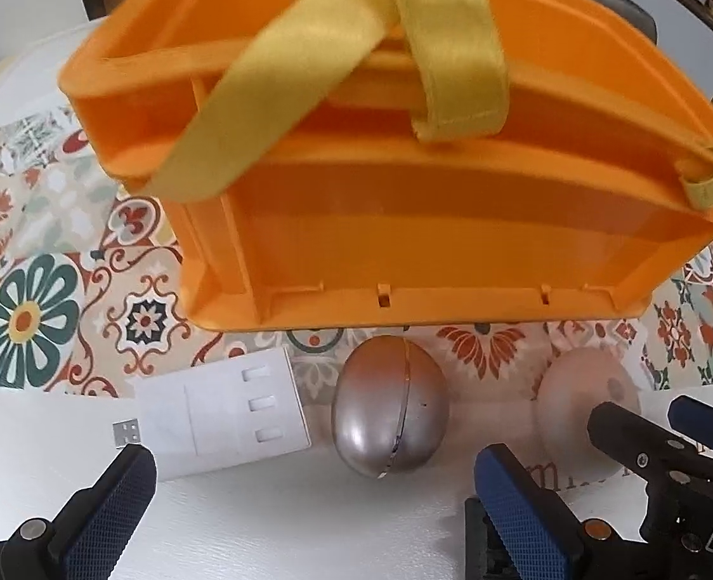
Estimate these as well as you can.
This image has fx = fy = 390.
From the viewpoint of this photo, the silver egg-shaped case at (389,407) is 154 millimeters away.
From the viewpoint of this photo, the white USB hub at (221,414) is 156 millimeters away.
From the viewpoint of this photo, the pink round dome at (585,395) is 163 millimeters away.
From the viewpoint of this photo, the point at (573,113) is 85 millimeters away.
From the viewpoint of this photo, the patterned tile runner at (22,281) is 191 millimeters away.
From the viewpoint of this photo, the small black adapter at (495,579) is 129 millimeters away.
